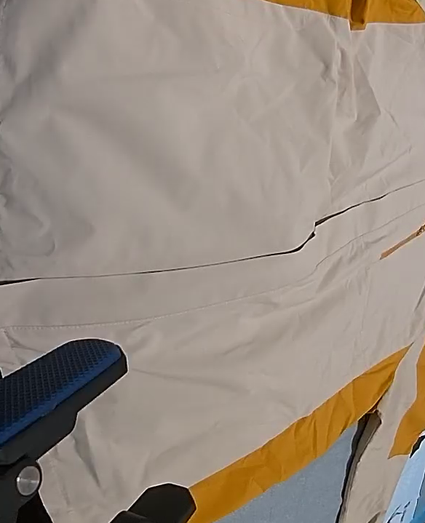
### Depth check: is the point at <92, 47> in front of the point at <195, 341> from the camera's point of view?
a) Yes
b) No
a

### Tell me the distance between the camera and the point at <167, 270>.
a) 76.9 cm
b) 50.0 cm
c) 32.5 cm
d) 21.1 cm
c

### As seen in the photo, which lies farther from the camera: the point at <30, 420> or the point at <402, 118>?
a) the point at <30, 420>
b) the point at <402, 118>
b

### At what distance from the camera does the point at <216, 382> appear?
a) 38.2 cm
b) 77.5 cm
a

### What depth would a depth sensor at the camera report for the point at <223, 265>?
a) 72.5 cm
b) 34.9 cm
b

